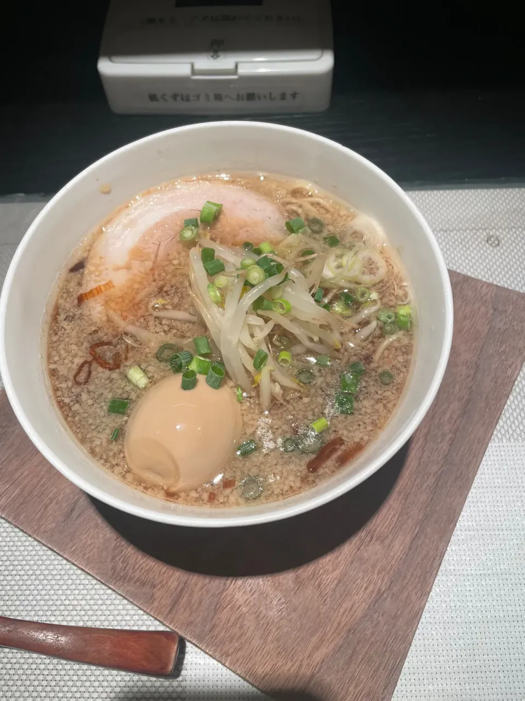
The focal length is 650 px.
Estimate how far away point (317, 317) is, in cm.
28.7
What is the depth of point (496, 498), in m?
0.325
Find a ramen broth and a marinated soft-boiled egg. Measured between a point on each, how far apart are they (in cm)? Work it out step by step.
Ramen broth: at (229, 339), depth ≈ 27.8 cm
Marinated soft-boiled egg: at (182, 434), depth ≈ 26.2 cm
Difference in the image plane ≈ 4.2 cm
Depth difference = 27.8 − 26.2 = 1.6 cm
Total distance = √(difference in the image plane² + depth difference²) = √(4.2² + 1.6²) = 4.5 cm
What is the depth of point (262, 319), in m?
0.283
